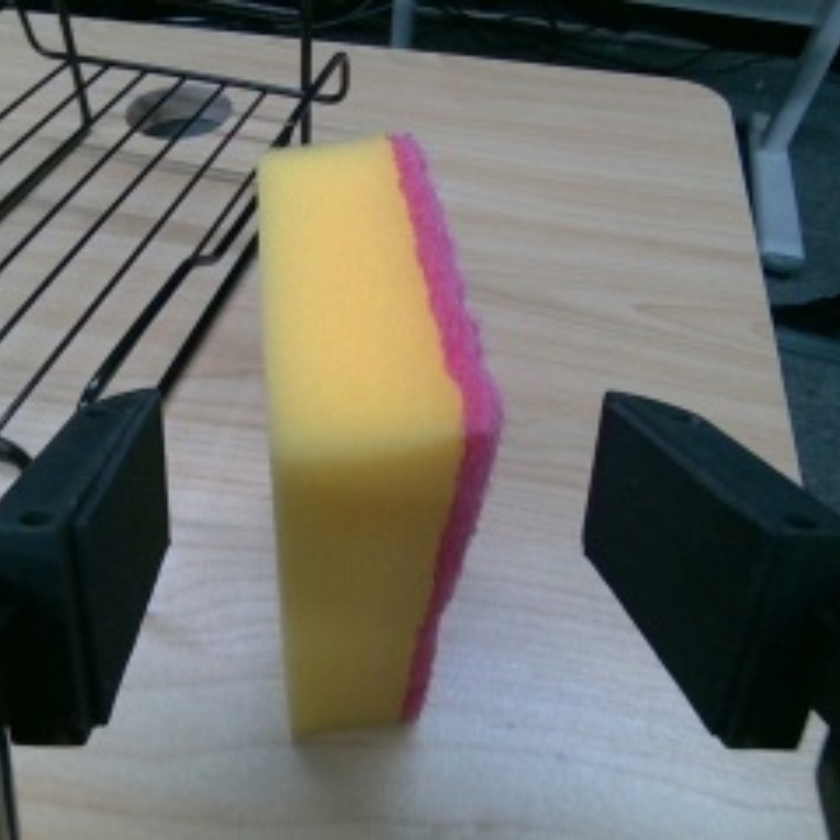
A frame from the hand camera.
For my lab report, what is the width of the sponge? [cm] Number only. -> 2.8
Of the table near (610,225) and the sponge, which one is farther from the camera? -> table
